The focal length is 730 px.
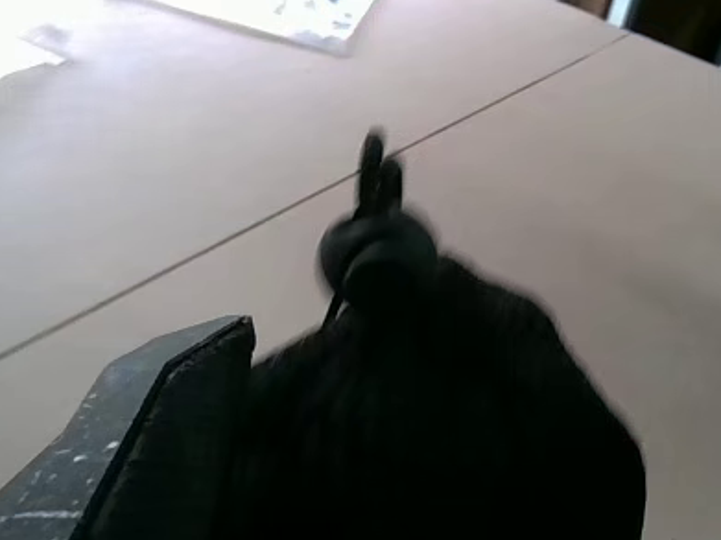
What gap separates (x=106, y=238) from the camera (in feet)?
0.970

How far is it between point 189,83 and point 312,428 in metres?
0.354

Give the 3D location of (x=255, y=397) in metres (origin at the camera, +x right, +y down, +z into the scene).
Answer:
(-0.014, 0.018, 0.102)

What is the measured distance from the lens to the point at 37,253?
0.932ft

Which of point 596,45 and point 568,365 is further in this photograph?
point 596,45

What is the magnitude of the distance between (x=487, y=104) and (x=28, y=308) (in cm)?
29.9

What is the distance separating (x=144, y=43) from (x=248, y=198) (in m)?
0.176

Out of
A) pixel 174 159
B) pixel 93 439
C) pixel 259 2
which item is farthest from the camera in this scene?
pixel 259 2

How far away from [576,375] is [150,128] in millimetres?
308

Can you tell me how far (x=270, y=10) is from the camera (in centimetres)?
52.0

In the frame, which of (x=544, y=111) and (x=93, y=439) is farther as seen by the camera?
(x=544, y=111)

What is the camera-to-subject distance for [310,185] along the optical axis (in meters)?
0.348

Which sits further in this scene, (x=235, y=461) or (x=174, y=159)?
(x=174, y=159)

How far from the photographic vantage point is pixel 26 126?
354 mm

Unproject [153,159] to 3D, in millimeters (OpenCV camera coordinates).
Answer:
(-94, -51, 348)

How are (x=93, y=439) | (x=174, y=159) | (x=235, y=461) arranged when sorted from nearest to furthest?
(x=93, y=439) < (x=235, y=461) < (x=174, y=159)

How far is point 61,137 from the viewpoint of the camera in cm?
35.2

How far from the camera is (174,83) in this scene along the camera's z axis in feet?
1.353

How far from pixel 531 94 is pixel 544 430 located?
41.5cm

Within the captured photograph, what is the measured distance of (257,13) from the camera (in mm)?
510

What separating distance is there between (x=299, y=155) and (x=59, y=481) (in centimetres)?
31.3

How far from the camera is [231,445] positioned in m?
0.096

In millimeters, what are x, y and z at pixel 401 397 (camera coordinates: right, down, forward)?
(6, 17, 98)
